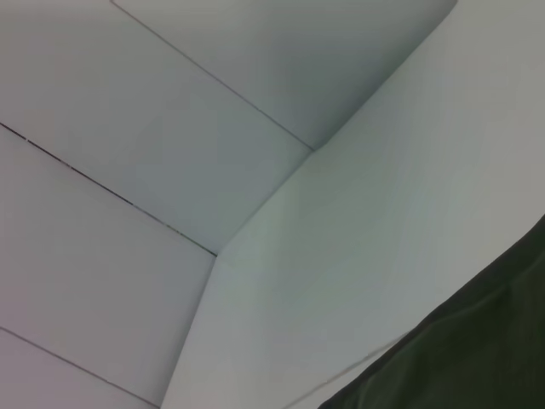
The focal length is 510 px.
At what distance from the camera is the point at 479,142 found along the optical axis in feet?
1.752

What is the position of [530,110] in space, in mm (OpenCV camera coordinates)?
(237, -90, 488)

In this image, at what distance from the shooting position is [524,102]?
50.4cm

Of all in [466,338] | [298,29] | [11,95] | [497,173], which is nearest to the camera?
[466,338]

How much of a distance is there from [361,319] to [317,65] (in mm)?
540

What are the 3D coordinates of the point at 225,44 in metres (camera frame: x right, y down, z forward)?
(-0.093, -0.286, 0.918)

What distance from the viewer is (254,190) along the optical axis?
1119 millimetres

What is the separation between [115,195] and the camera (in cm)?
116.0

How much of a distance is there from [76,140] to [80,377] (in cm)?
47.2

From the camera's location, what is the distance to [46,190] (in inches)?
42.28

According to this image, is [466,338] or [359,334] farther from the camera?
[359,334]

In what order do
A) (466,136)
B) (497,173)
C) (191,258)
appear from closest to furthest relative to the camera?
1. (497,173)
2. (466,136)
3. (191,258)

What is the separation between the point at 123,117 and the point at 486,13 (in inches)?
26.69

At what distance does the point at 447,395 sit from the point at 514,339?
63mm

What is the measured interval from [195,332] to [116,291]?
183mm

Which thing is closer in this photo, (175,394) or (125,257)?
(175,394)

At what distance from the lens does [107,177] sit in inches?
44.56

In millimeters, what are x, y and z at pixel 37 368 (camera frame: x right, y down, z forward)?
(-417, 282, 905)

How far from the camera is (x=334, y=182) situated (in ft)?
2.770

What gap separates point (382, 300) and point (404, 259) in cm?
4.7

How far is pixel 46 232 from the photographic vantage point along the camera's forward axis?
3.389 feet

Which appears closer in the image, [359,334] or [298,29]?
[359,334]

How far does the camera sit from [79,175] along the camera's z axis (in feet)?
3.707
